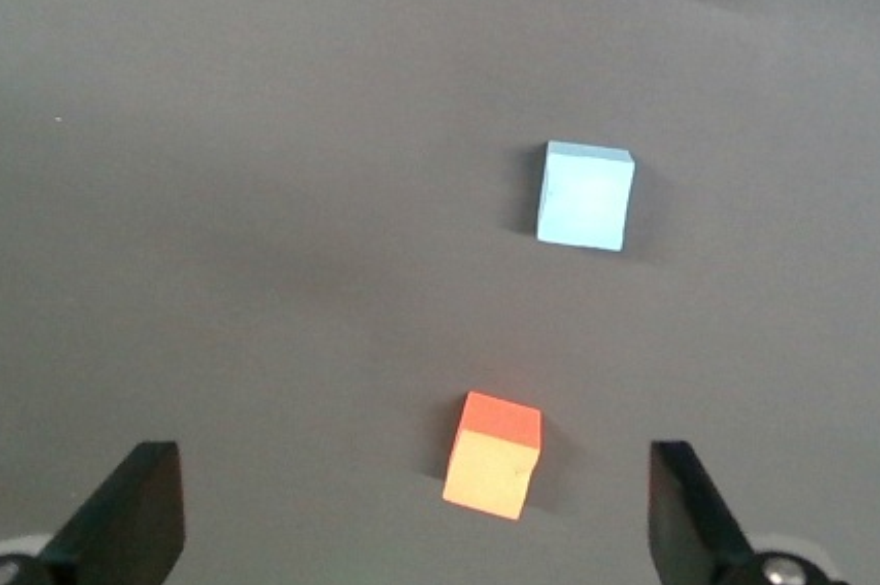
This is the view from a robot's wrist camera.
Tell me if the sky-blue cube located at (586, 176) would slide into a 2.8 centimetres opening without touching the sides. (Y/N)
N
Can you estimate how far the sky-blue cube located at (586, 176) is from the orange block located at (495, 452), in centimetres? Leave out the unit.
22.0
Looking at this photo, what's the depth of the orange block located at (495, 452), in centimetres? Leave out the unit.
59.7
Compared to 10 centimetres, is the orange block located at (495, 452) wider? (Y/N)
N
